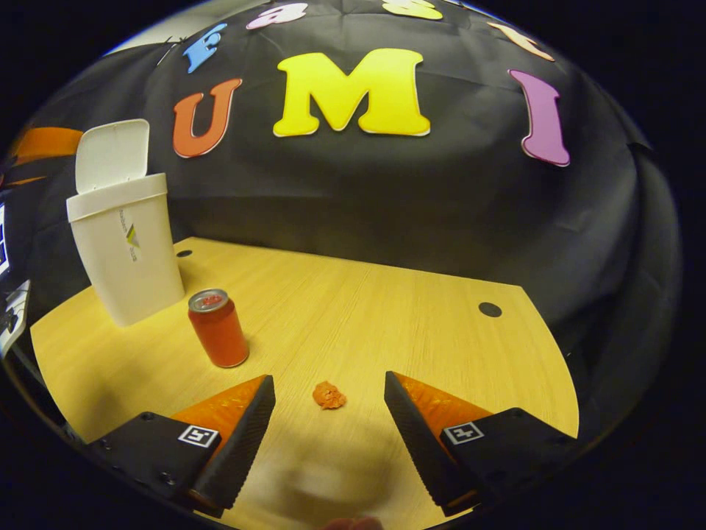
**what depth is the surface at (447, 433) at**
Estimated at 6.5 cm.

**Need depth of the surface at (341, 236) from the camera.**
About 58.9 cm from the camera.

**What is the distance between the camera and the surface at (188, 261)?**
Close to 55.8 cm.

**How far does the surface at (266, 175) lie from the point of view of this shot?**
53.4 cm.

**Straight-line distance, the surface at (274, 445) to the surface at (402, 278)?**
Estimated: 46.9 cm.

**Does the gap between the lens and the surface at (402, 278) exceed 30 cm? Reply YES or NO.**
YES

